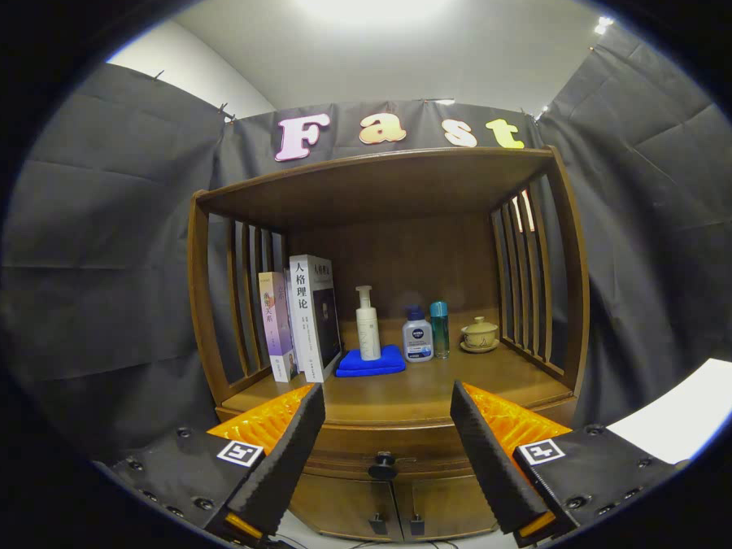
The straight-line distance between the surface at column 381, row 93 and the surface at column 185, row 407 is two hundred seventy centimetres.
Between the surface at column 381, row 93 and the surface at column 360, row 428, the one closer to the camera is the surface at column 360, row 428.
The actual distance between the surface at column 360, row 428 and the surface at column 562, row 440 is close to twenty-nine centimetres.
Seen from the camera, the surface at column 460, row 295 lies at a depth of sixty-one centimetres.
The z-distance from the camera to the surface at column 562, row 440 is six centimetres.
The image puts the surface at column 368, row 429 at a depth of twenty-eight centimetres.
